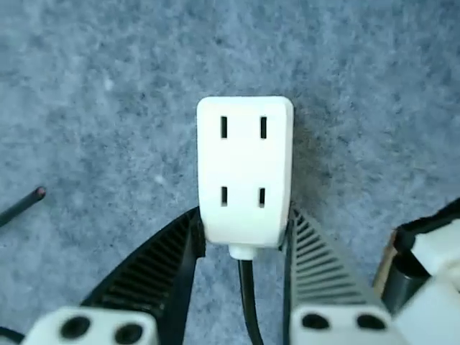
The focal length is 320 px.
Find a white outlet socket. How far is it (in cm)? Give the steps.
Location: (244, 168)
Endpoints: (245, 96), (245, 259)
Size in pixels = 259 - 96 = 163 px
True size ≈ 5.8 cm
Distance = focal length * true size / size in pixels = 320 * 5.8 / 163 = 11.4 cm
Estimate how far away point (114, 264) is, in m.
0.14
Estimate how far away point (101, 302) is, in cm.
8.2
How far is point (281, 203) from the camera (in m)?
0.11
